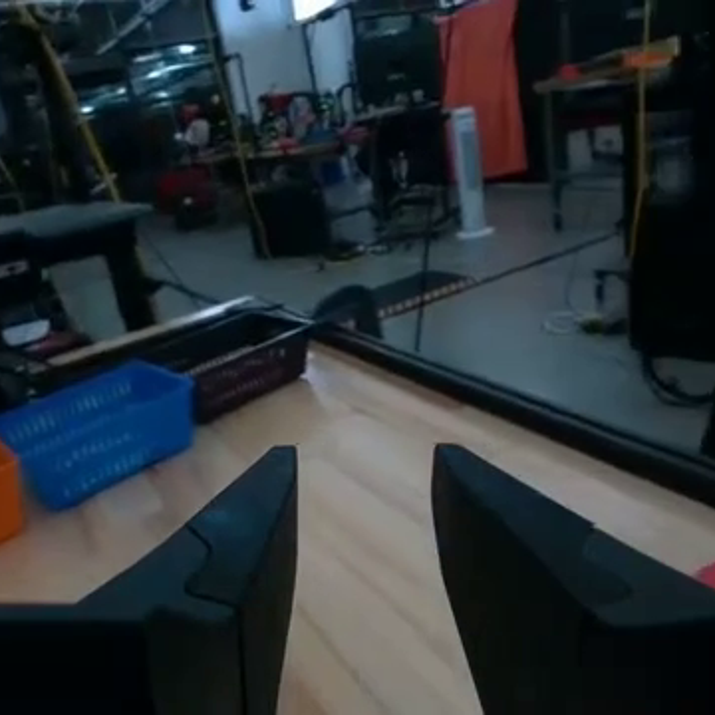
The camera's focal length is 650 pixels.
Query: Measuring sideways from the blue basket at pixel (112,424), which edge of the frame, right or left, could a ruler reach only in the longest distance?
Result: right
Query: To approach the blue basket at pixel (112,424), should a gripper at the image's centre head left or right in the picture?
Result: left
